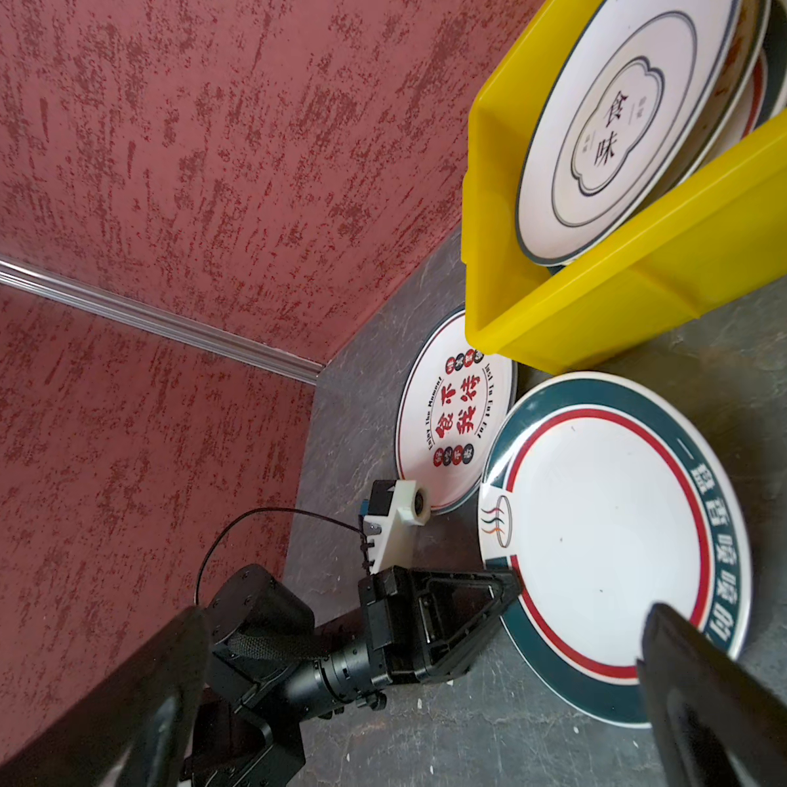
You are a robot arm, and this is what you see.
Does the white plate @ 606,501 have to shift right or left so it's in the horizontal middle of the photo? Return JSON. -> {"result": "left"}
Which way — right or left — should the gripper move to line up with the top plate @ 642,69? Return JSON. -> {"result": "right"}
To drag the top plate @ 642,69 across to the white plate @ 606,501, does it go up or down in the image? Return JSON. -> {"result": "down"}
